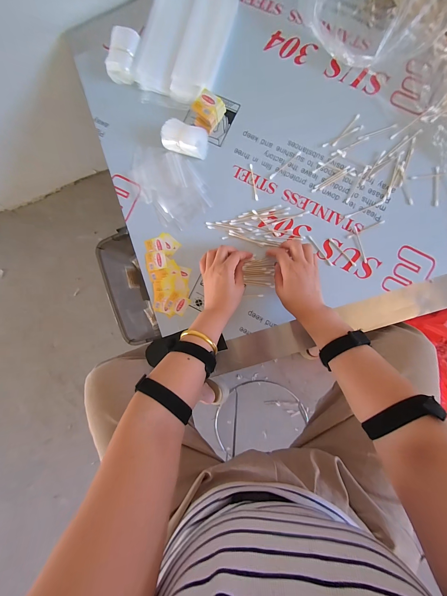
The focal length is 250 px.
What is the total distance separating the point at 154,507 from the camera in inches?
8.50

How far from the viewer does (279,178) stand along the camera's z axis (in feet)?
1.57

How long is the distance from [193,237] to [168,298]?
5.26 inches

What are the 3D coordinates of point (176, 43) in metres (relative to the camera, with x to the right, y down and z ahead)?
(-0.090, -0.488, 0.471)

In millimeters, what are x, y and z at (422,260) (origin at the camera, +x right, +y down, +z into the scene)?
(373, -71, 461)

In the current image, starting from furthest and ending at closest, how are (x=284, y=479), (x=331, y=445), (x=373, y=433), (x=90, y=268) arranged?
(x=90, y=268)
(x=331, y=445)
(x=284, y=479)
(x=373, y=433)

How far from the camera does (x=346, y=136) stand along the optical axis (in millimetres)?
463

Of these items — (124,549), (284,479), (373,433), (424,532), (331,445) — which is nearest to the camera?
(124,549)

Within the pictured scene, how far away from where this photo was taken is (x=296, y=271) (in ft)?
1.36

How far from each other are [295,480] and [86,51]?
2.893 ft

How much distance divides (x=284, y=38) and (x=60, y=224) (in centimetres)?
95.4

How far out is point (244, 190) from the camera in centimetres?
48.6

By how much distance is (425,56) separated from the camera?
0.43 meters

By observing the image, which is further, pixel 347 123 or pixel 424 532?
pixel 347 123

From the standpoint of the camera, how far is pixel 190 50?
1.549 ft

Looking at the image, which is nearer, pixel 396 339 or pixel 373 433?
pixel 373 433

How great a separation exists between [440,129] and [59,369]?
1.35 metres

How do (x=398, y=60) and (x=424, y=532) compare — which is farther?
(x=398, y=60)

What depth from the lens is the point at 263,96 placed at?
478 mm

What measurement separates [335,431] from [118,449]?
14.28 inches

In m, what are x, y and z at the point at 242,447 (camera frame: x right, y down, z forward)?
(0.072, 0.570, 0.940)

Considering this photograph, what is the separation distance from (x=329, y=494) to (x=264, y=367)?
1.892 feet

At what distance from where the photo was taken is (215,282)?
437mm
